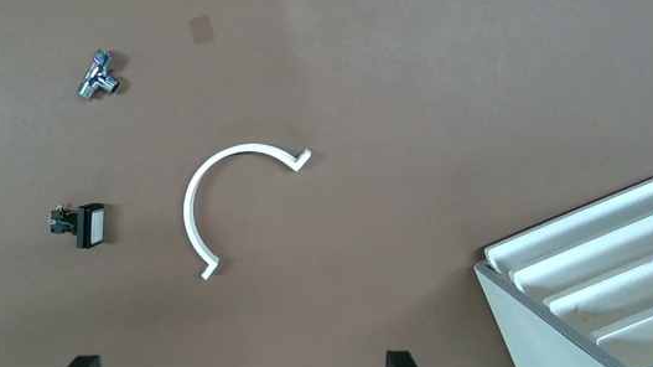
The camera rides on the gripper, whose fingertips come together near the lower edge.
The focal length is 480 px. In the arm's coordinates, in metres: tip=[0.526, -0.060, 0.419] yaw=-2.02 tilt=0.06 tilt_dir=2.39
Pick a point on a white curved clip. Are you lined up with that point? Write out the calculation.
White curved clip: pixel (252, 148)
Spot straight below the gripper: (274, 182)
Gap right in the picture ≈ -0.025 m
Gap up in the picture ≈ 0.043 m
Picture right, in the arm's axes = (cos(yaw), sin(yaw)) = (cos(-2.02), sin(-2.02)) = (-0.434, -0.901)
Picture up, in the arm's axes = (-sin(yaw), cos(yaw)) = (0.901, -0.434)
Move = gap right × picture right + gap up × picture up = -0.025 × (-0.434, -0.901) + 0.043 × (0.901, -0.434) = (0.050, 0.004) m
Goal = tip + move = (0.526, -0.060) + (0.050, 0.004) = (0.576, -0.056) m
Length of the move = √(0.050² + 0.004²) = 0.050 m
Lined up (within 0.02 m)? 0.050 ≥ 0.02, so no
